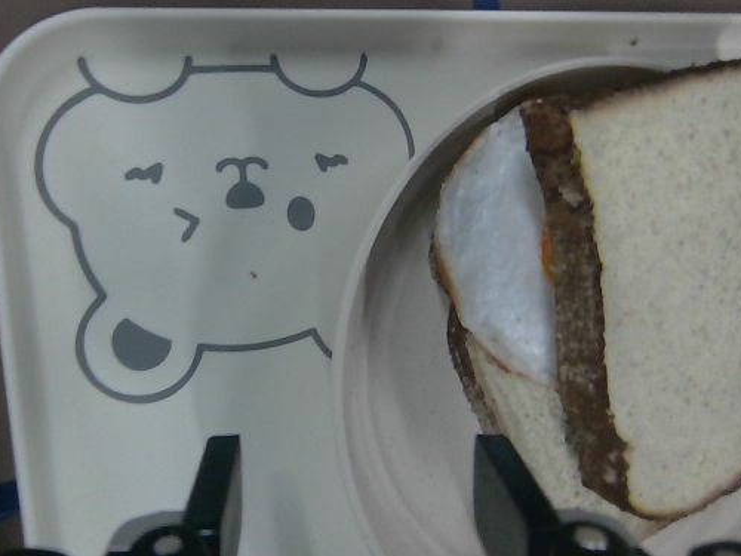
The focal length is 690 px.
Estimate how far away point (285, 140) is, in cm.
22.0
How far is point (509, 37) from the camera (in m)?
0.234
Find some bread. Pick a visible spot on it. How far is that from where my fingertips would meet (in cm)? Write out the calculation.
Where the fingertips would meet: pixel (354, 474), depth ≈ 16.0 cm
Bread: pixel (651, 172), depth ≈ 19.1 cm
Forward = object depth - fingertip depth = 19.1 - 16.0 = 3.1 cm
Right of the fingertips ≈ 8.5 cm
Down from the fingertips ≈ -7.3 cm
Distance = √(forward² + right² + down²) = √(3.1² + 8.5² + (-7.3)²) = 11.6 cm
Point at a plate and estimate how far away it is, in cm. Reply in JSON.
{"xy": [408, 426], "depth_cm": 22.1}
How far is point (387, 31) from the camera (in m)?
0.220
